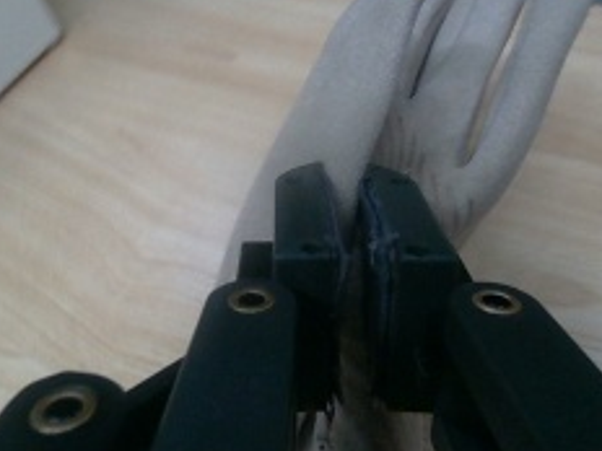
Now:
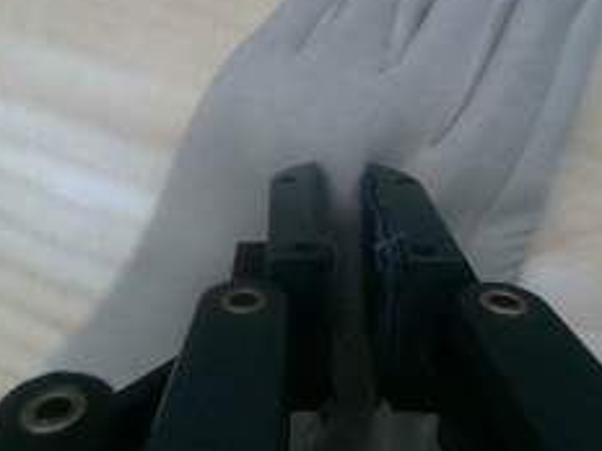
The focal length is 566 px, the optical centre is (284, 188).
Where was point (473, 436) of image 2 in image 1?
on the gripper
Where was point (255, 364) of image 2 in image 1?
on the gripper
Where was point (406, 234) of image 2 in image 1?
on the gripper
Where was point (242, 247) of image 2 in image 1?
on the gripper
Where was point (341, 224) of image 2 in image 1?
moved
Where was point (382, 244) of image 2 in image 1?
on the gripper
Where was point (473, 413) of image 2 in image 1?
on the gripper
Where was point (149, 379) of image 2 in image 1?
on the gripper
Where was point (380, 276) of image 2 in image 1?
on the gripper
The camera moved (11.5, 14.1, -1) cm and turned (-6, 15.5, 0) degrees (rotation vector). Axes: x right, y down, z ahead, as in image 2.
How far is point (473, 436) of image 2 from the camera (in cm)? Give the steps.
In image 1: it moves with the camera, so can't triangulate
Estimated depth: about 6.9 cm
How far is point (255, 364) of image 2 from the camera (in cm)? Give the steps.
In image 1: it moves with the camera, so can't triangulate
Estimated depth: about 5.9 cm
